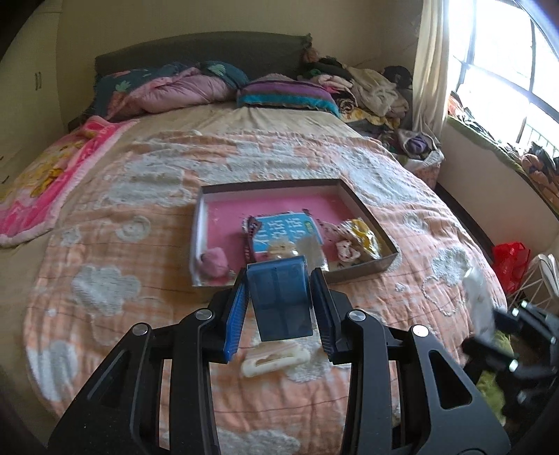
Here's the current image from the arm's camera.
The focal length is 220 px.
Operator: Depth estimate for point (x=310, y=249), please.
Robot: About 321 mm from the camera.
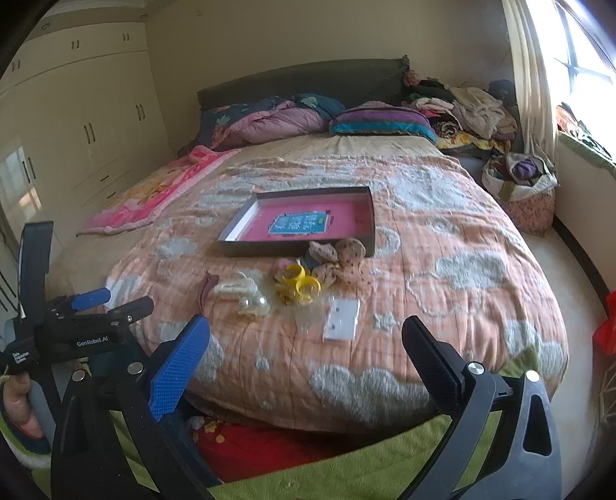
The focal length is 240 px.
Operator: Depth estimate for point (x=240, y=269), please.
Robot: About 427 mm from the camera.
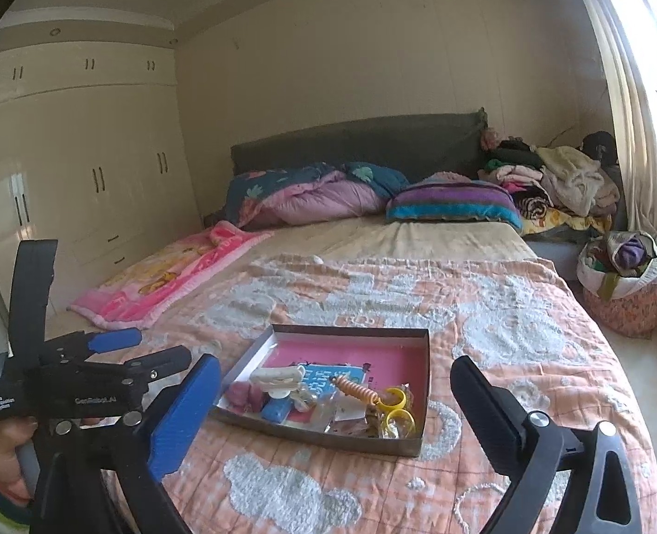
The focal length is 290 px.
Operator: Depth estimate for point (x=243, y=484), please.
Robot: About 265 mm from the camera.
